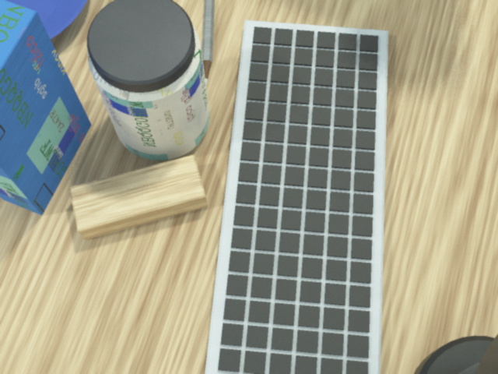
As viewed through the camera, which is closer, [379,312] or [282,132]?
[379,312]

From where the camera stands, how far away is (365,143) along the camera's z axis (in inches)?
23.07

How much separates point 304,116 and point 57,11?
0.830ft

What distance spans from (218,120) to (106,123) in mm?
98

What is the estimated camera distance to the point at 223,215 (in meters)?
0.568

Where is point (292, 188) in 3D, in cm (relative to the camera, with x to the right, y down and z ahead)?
(3.5, 0.1, 57.2)

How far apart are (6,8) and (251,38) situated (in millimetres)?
234

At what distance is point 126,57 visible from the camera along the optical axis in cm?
48.7

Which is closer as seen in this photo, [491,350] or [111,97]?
[491,350]

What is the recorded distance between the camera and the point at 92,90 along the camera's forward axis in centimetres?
62.6

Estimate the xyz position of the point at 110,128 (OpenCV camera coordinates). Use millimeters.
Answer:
(-121, -51, 612)

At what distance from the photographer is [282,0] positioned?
66.0cm

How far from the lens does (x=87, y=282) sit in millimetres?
562

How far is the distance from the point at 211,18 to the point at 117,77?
0.615 feet

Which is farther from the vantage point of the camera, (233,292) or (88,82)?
(88,82)

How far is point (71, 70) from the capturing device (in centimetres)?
63.4

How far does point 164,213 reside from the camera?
0.571 metres
